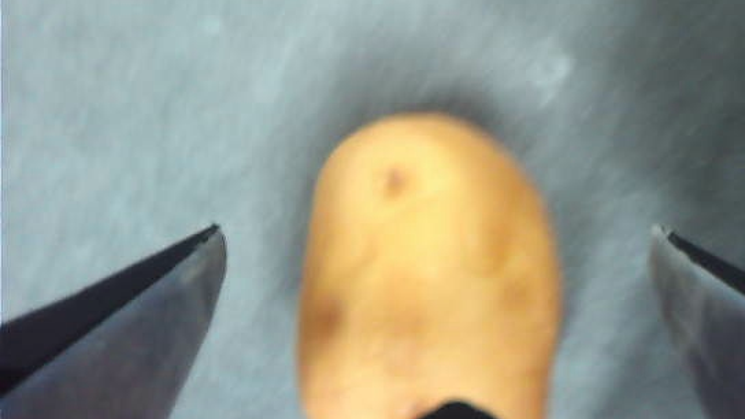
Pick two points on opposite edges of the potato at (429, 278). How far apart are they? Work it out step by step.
Real size ≈ 6.5 cm
Edges: (429, 114), (429, 411)
Size in pixels = 411 - 114 = 297 px
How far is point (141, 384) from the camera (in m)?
0.098
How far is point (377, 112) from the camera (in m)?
0.179
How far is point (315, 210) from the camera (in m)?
0.156
